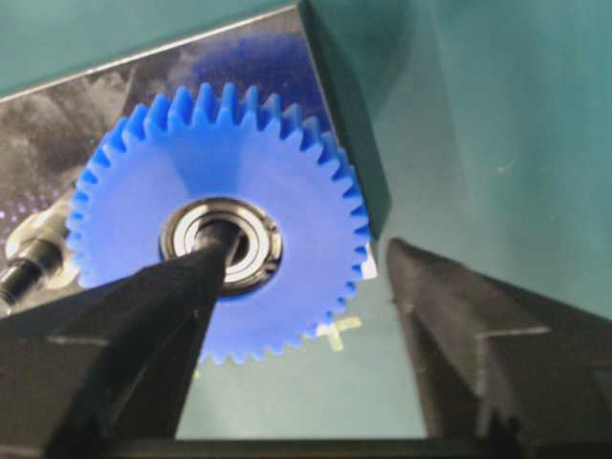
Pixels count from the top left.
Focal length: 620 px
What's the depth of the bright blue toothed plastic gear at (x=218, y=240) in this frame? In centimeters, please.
The depth is 16.9 centimeters.
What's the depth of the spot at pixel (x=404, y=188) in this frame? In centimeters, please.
The depth is 23.6 centimeters.
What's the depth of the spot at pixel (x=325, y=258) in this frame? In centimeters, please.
The depth is 17.6 centimeters.
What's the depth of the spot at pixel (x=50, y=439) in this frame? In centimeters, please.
The depth is 7.8 centimeters.
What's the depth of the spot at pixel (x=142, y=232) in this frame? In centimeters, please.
The depth is 17.2 centimeters.
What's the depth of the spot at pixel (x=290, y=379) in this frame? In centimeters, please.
The depth is 28.9 centimeters.
